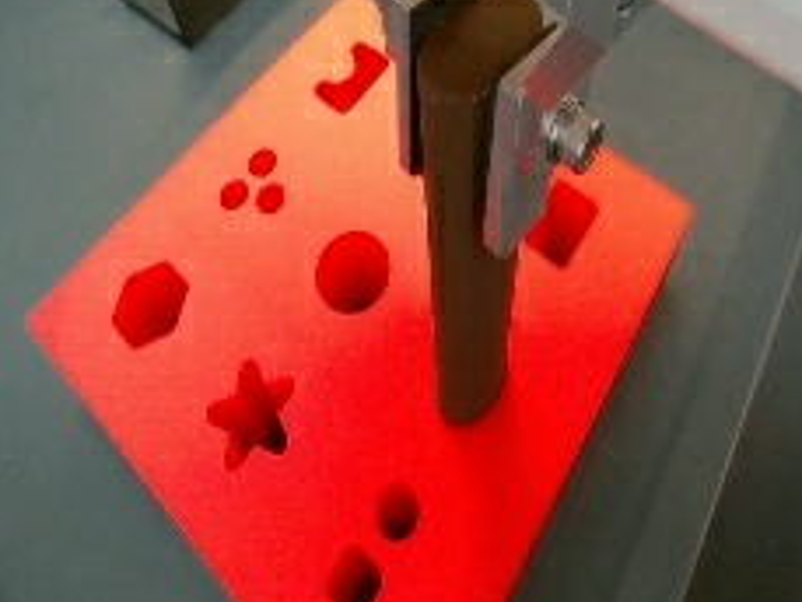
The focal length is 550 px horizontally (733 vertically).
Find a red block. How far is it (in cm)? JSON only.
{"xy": [376, 544], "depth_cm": 20.7}
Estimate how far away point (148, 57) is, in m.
0.403
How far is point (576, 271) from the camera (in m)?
0.252
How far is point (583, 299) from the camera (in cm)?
24.6
